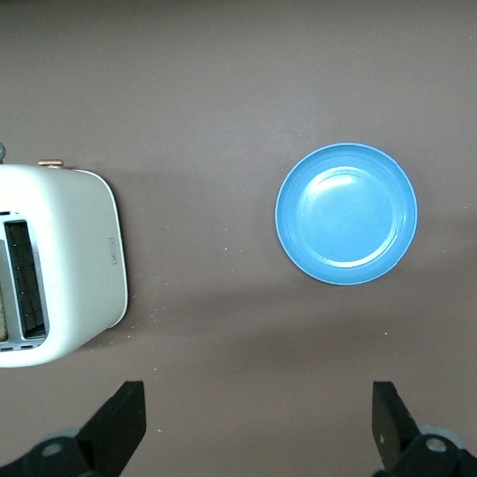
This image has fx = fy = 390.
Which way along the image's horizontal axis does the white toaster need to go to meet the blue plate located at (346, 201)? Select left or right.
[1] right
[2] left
1
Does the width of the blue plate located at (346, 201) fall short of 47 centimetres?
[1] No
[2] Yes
2
